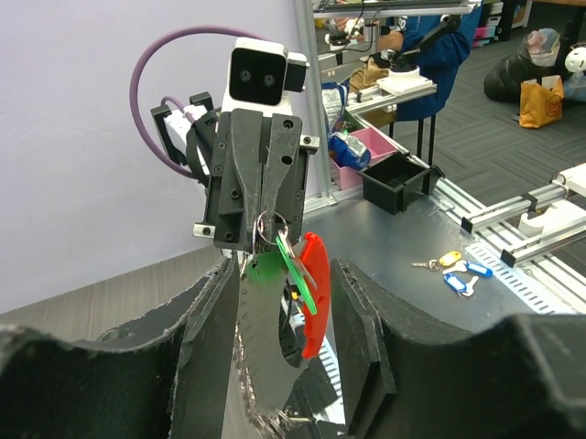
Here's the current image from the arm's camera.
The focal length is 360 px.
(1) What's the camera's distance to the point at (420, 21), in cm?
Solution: Estimated at 118 cm.
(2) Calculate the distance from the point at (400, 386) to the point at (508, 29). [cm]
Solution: Straight line: 526 cm.
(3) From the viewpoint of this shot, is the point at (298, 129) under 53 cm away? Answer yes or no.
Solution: Yes
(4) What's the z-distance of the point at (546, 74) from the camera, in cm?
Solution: 257 cm.
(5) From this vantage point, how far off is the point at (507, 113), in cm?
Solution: That's 282 cm.
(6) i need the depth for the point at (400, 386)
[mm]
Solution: 62 mm from the camera.
